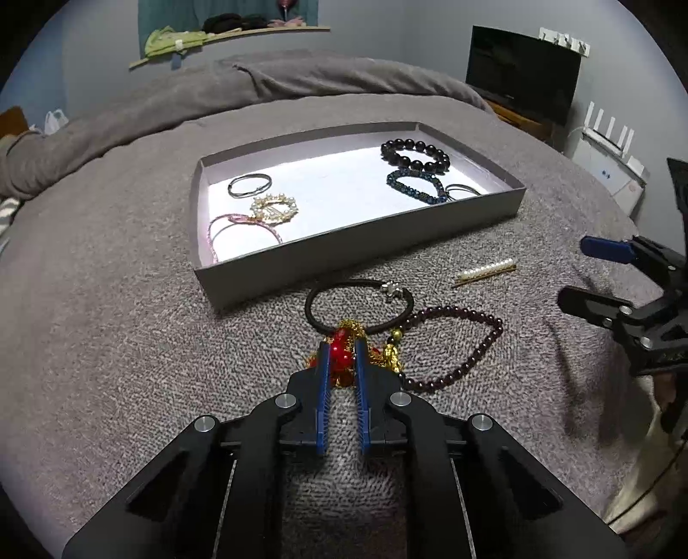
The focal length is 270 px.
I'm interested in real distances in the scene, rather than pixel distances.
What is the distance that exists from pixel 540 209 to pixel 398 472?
0.300 metres

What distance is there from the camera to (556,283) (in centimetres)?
16.9

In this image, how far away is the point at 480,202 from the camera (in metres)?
0.184

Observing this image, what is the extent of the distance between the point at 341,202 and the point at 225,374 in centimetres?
17.0

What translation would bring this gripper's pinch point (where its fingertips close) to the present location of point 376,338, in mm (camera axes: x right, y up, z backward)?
(18, 5, -10)

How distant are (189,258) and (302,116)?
386mm

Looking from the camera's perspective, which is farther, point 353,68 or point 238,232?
point 353,68

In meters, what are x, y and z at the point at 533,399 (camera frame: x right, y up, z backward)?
(0.108, -0.066, -0.112)

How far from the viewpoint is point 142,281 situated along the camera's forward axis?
0.169 meters

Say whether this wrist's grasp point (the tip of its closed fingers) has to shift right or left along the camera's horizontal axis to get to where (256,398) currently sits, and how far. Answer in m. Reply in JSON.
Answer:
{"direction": "left", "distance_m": 0.044}

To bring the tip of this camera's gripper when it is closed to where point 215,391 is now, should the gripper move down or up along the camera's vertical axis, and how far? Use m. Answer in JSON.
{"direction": "down", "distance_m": 0.021}

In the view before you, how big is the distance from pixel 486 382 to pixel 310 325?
4.04 inches

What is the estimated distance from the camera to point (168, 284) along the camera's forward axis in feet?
0.552

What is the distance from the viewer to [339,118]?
0.417m

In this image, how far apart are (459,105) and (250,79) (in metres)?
0.583

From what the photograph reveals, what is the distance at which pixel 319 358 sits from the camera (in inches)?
4.23

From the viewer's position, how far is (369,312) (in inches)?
5.96

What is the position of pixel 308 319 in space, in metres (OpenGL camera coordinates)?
(-0.020, -0.020, -0.148)

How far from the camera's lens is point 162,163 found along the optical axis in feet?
1.063

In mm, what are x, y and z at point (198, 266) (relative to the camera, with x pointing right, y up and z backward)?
(-81, 10, -131)

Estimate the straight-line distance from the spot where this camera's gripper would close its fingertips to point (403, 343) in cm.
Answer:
3.4

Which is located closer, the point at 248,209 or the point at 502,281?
the point at 502,281

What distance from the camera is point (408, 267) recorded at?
173mm

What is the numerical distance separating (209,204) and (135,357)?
0.164 m

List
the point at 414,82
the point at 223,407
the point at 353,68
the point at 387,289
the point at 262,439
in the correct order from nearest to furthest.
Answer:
the point at 262,439
the point at 223,407
the point at 387,289
the point at 353,68
the point at 414,82

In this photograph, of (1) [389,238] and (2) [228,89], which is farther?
(2) [228,89]

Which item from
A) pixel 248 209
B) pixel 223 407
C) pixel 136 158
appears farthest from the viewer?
pixel 136 158
